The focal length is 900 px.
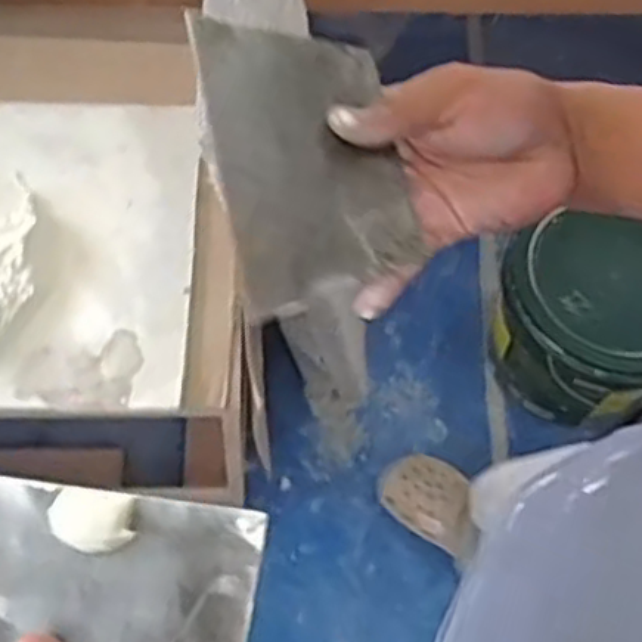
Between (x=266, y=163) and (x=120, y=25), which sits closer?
(x=266, y=163)

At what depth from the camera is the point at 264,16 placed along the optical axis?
974mm

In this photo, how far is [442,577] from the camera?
143.7cm

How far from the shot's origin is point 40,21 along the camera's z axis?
121.4 centimetres

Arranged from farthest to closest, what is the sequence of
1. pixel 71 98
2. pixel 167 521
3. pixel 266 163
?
pixel 71 98
pixel 266 163
pixel 167 521

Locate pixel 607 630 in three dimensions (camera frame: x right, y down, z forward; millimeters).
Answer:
(114, 120, 387)

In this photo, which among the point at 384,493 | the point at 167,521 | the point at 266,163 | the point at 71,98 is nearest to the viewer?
the point at 167,521

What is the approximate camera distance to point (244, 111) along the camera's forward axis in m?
0.400

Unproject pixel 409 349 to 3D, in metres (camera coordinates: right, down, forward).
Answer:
(0.153, 0.042, 1.595)

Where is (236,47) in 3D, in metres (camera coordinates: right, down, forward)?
(-0.039, -0.127, 0.403)

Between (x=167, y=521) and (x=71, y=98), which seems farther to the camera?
(x=71, y=98)

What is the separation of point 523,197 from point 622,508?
148mm

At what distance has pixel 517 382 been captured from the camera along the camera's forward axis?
1.476 m

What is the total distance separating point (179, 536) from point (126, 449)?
124.3 centimetres

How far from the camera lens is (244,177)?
1.300 ft

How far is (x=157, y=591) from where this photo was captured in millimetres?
316

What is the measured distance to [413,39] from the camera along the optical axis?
69.68 inches

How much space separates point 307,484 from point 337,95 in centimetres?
111.1

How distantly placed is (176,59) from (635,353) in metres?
0.746

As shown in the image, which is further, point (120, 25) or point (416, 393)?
point (416, 393)

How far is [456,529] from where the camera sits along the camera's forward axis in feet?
4.538

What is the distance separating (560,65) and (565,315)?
0.845 meters

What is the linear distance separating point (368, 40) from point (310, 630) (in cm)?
107.8
